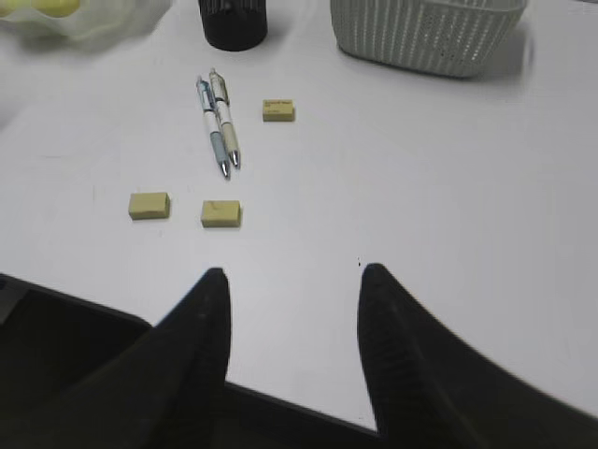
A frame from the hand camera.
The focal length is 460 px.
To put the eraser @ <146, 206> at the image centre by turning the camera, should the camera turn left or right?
left

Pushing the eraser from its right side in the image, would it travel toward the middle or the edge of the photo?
the edge

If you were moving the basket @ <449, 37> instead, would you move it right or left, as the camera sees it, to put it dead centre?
left

